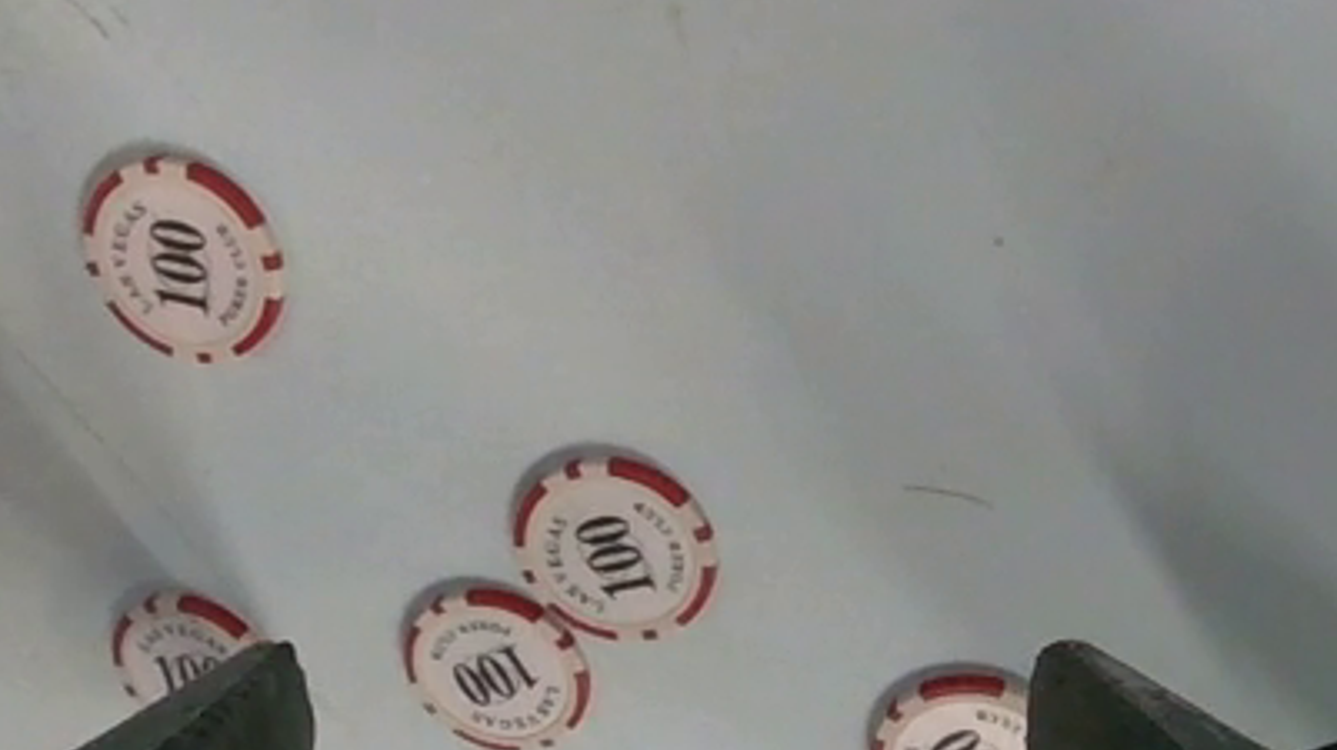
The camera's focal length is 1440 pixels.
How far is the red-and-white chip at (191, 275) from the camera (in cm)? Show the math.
Physical span ≈ 3.9 cm
Edge pixels: (134, 160), (231, 354)
Span in pixels = √((231 − 134)² + (354 − 160)²) = 217 px
Distance from the camera = focal length × physical span / span in pixels = 1440 × 3.9 / 217 = 25.9 cm
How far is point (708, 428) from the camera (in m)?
0.261
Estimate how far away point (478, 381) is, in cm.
26.8
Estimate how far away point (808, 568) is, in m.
0.272
